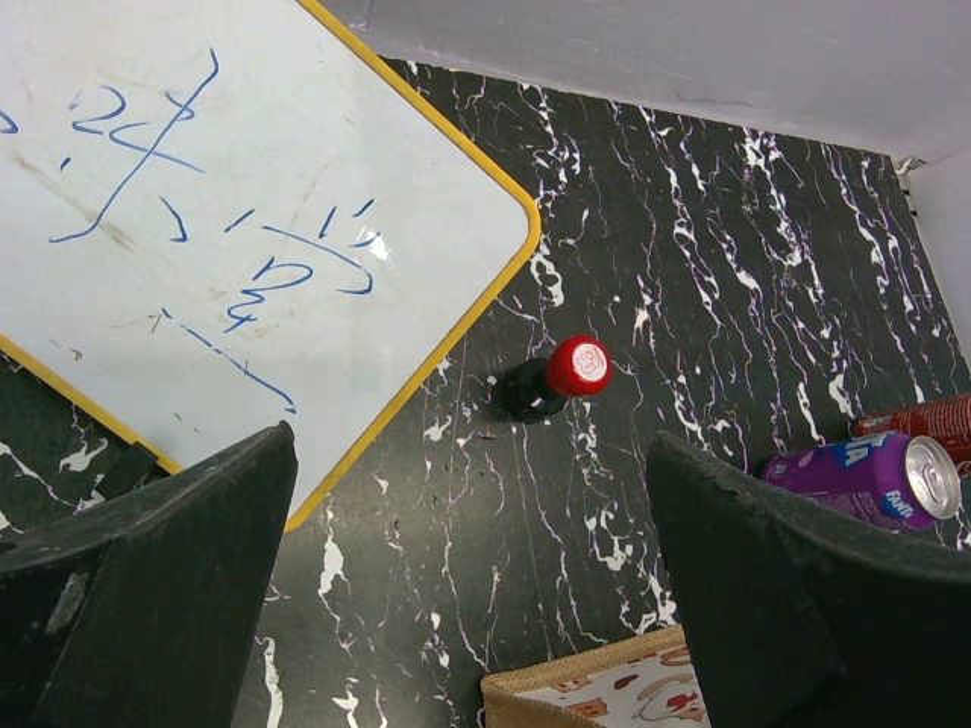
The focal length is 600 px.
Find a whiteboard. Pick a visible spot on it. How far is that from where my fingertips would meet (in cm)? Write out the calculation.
Where the fingertips would meet: at (466, 444), depth ≈ 14.9 cm
Whiteboard: at (254, 238), depth ≈ 27.0 cm
Ahead = object depth - fingertip depth = 27.0 - 14.9 = 12.1 cm
Right of the fingertips ≈ -9.9 cm
Down from the fingertips ≈ -7.8 cm
Total distance = √(ahead² + right² + down²) = √(12.1² + (-9.9)² + (-7.8)²) = 17.5 cm
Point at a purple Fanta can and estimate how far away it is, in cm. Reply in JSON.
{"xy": [888, 478], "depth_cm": 37.8}
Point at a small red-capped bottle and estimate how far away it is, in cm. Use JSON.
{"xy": [537, 387], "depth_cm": 37.5}
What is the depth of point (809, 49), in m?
0.53
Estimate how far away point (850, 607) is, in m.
0.06
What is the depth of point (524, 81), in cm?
49.3
